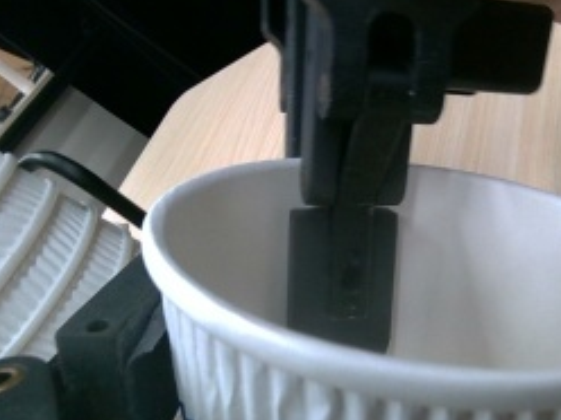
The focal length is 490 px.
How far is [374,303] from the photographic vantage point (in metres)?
0.088

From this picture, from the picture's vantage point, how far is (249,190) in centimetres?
8.6

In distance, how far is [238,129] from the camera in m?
0.449

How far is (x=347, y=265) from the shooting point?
8.7cm

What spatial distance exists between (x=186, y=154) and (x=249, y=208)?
1.417ft

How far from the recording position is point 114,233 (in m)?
0.188

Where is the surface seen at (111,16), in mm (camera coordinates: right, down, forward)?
(-430, -501, 1359)

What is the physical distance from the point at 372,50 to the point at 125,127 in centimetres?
196.6

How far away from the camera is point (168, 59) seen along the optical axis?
145.6 centimetres

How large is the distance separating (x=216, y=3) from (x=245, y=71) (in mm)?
936

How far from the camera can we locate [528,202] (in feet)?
0.264

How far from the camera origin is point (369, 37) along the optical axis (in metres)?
0.075

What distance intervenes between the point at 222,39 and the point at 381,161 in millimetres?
1429

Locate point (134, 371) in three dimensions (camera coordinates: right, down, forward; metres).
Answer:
(-0.019, 0.022, 0.068)

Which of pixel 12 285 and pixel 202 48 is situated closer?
pixel 12 285

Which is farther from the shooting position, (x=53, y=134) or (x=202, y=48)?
(x=53, y=134)

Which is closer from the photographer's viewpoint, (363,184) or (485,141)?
(363,184)
